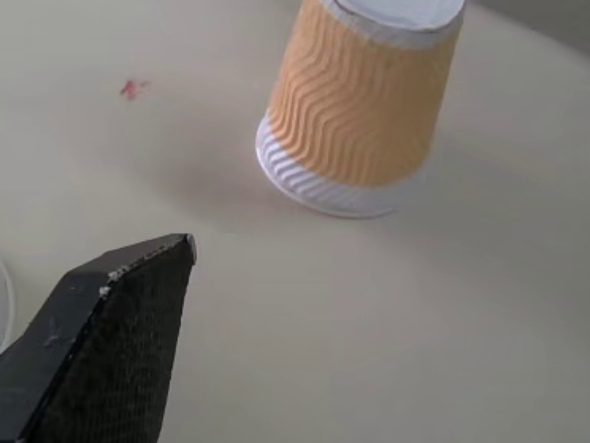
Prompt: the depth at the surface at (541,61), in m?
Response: 0.325m

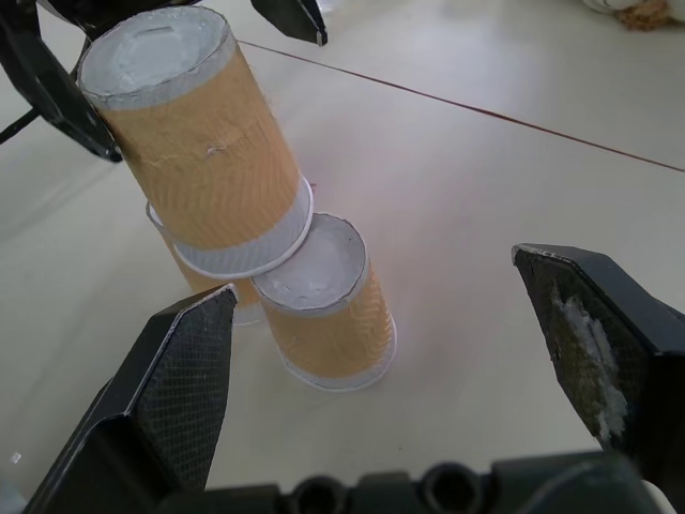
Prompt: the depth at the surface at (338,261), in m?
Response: 0.187m

